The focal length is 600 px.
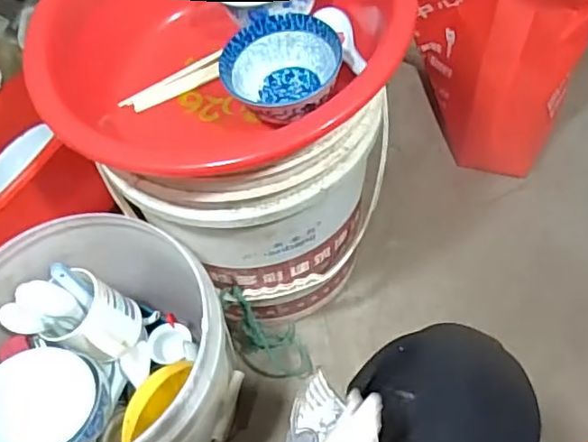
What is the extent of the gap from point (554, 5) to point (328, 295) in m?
0.471

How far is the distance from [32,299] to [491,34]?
0.674m

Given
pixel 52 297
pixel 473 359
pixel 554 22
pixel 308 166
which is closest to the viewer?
pixel 473 359

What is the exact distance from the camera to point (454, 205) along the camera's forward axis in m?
0.913

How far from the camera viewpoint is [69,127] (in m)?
0.490

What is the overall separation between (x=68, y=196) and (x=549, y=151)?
0.717 m

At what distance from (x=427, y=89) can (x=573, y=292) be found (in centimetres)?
40.5

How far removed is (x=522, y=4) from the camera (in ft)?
2.587

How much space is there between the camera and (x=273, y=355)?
0.795 meters

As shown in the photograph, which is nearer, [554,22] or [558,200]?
[554,22]

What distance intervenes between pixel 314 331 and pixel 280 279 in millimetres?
144

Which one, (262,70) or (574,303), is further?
(574,303)

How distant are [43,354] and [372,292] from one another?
1.391 feet

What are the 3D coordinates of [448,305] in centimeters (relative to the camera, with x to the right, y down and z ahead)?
(21.5, 11.7, 83.5)

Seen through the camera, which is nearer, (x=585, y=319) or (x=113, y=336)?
(x=113, y=336)

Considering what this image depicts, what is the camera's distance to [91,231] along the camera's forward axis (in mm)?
656

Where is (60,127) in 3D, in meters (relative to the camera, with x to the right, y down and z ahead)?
(-0.188, -0.075, 0.489)

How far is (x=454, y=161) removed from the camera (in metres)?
0.947

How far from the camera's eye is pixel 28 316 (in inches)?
25.32

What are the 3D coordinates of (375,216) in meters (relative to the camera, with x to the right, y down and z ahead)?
(0.122, -0.006, 0.895)

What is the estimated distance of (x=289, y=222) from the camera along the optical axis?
1.969 ft

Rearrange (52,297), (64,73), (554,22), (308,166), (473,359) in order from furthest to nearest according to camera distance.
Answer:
(554,22), (52,297), (64,73), (308,166), (473,359)

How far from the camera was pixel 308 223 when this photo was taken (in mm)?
621
